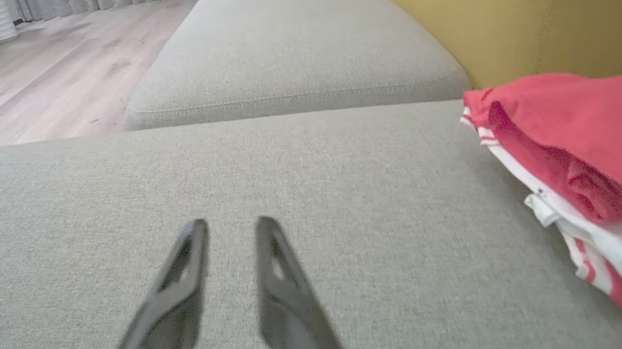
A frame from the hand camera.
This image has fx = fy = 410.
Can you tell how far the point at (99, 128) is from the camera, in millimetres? Around 1351mm.
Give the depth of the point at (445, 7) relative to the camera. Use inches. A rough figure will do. 32in from the camera.
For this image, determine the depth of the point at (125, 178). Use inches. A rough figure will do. I'd say 14in.
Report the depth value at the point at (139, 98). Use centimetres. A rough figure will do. Approximately 64cm.
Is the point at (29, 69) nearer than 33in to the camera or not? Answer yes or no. no
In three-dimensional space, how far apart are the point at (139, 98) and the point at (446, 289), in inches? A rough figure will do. Close to 22in.
